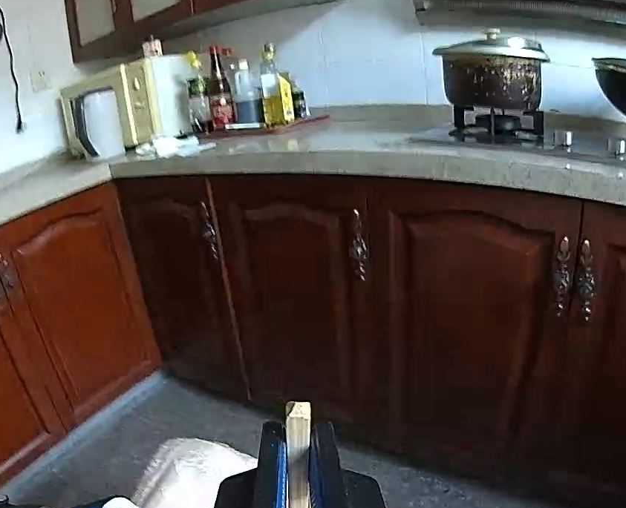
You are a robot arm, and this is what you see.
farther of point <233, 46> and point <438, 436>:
point <233, 46>
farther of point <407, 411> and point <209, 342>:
point <209, 342>
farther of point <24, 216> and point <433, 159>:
point <24, 216>
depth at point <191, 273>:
1.224 meters
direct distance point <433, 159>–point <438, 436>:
0.636 meters
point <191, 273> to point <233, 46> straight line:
0.878 meters
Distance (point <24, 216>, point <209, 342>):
0.647 meters
